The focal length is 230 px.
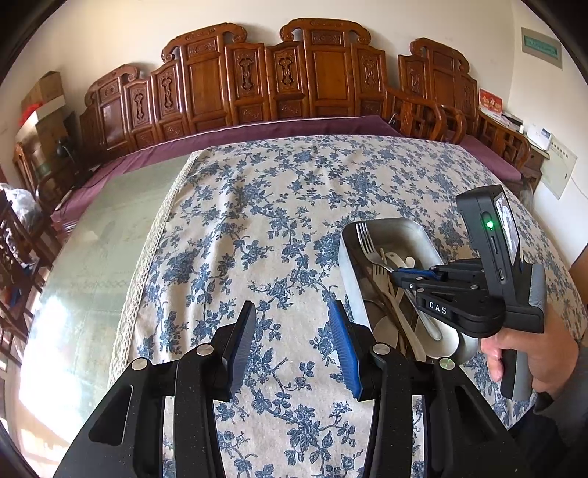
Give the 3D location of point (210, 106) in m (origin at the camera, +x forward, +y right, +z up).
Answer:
(1.046, -0.479, 0.831)

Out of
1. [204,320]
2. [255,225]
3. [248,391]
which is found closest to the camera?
[248,391]

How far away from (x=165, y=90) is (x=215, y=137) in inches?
20.68

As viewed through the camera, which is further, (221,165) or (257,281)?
(221,165)

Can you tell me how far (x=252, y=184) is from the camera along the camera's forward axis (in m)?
0.464

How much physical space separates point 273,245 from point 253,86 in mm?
1142

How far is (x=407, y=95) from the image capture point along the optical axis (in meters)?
0.838

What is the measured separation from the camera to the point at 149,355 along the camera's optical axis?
8.96 inches

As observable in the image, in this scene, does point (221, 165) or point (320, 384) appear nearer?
point (320, 384)

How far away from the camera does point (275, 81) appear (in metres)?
0.999

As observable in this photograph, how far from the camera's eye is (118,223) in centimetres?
42.0

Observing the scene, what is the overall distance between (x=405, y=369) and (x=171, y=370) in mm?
91

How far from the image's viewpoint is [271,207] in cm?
39.8

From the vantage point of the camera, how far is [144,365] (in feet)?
0.218

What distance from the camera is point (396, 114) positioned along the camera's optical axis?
38.89 inches

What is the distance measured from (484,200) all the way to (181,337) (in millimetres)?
337

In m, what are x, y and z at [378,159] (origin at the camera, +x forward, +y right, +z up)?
(0.526, 0.220, 0.236)

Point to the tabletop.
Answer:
[92,250]
